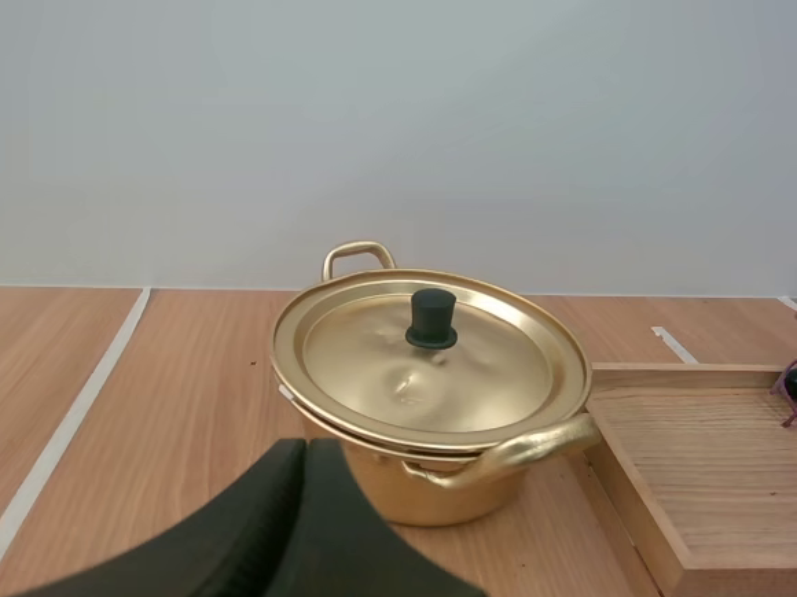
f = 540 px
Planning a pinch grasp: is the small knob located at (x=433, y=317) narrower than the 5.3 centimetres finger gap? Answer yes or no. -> yes
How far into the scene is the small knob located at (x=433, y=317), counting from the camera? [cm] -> 27.3 centimetres
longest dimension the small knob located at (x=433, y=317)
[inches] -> 1.3 inches
